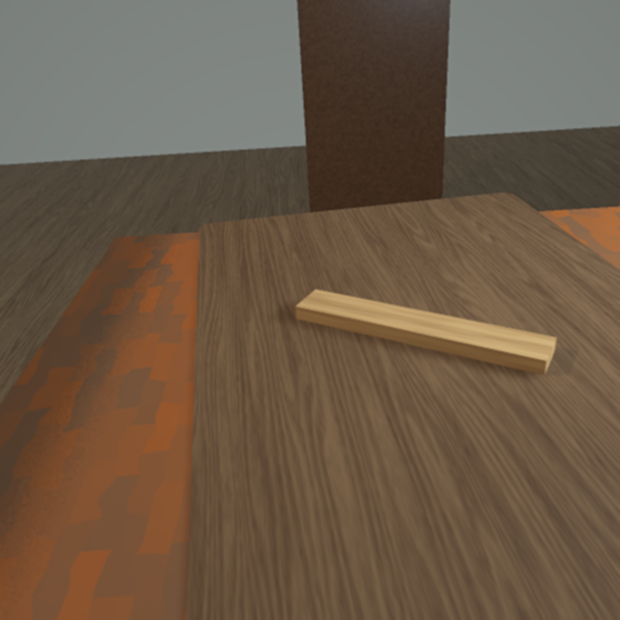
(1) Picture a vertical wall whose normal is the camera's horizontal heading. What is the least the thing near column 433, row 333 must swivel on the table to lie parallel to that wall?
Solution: approximately 30°
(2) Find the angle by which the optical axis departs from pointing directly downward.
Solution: approximately 62°
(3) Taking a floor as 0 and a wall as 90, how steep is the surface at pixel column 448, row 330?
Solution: approximately 0°
